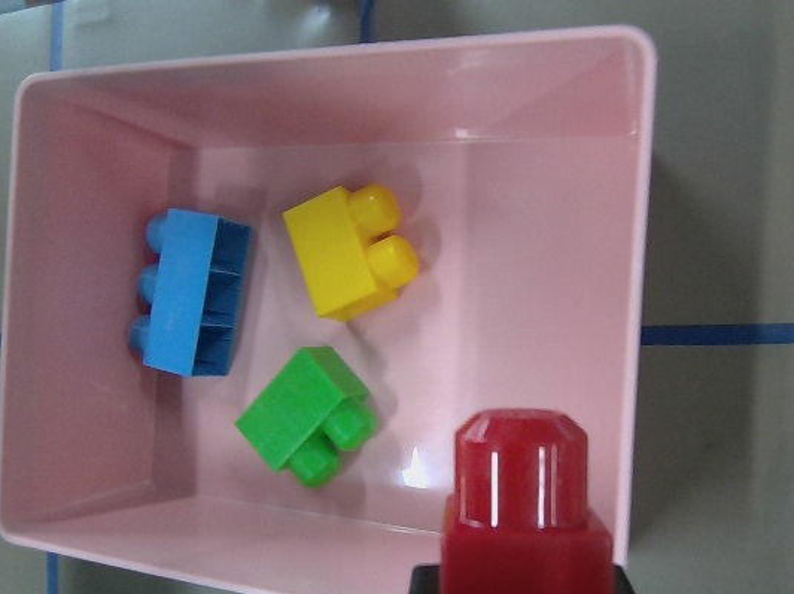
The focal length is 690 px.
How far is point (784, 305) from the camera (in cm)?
33.6
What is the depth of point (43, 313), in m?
0.38
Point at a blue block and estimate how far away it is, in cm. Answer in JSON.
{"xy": [192, 289], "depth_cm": 40.2}
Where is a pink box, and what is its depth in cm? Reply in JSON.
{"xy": [508, 140], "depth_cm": 37.8}
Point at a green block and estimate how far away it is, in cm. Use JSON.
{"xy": [309, 416], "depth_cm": 37.8}
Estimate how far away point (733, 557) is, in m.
0.34
